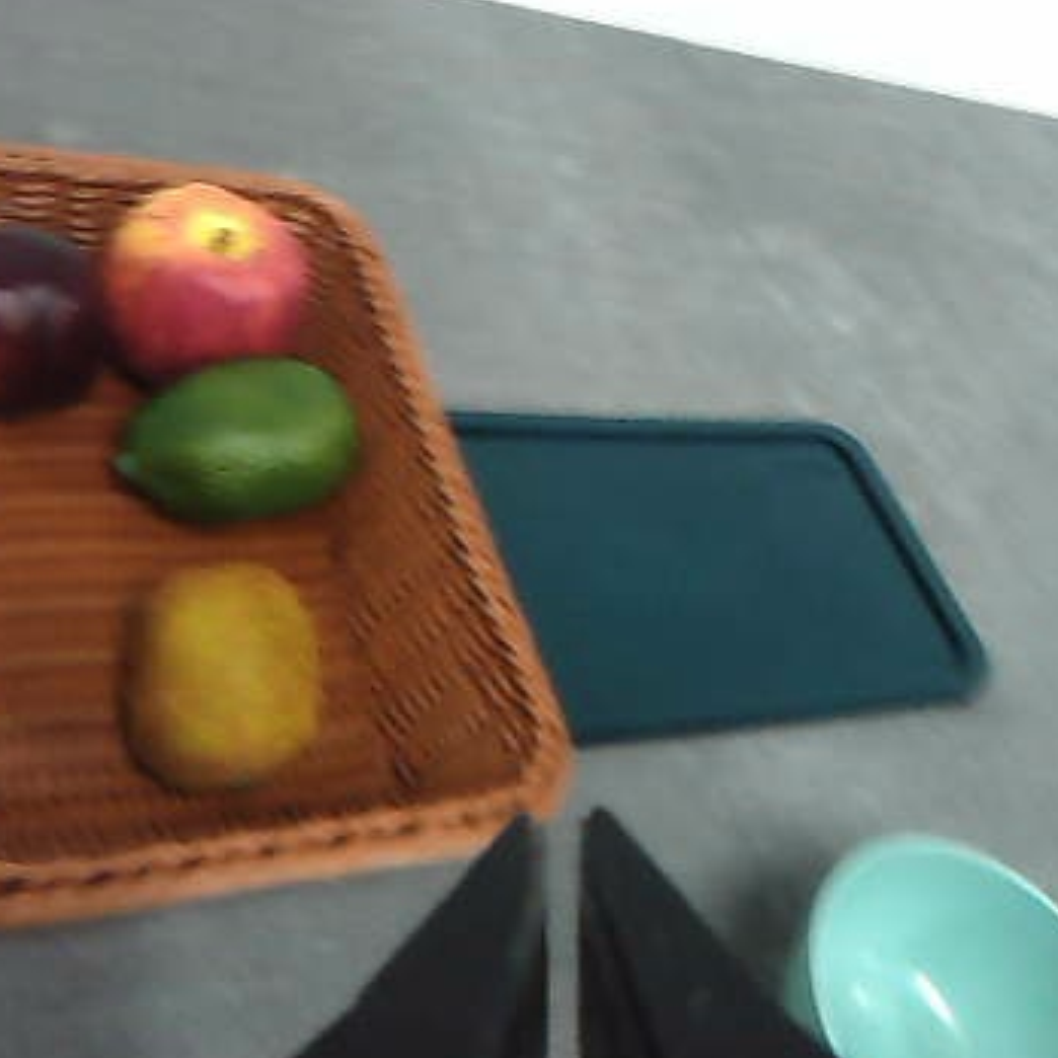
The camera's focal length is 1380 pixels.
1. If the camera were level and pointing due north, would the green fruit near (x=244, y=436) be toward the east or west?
West
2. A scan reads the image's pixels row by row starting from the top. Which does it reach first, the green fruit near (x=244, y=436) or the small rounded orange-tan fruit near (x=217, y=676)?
The green fruit
